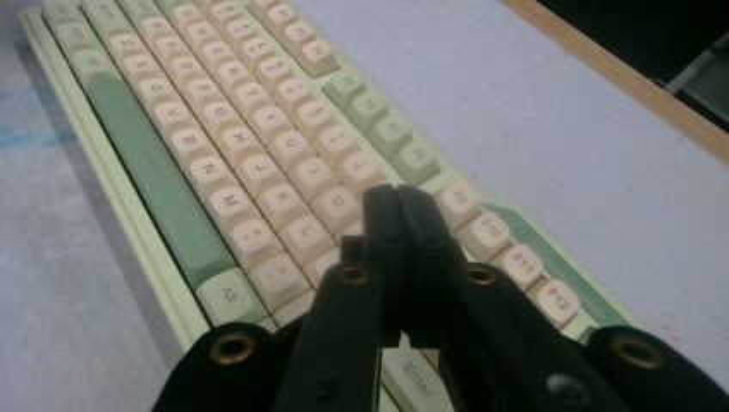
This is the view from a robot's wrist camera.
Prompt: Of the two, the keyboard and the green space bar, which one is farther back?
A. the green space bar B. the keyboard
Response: B

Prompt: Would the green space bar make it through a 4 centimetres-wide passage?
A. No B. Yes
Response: B

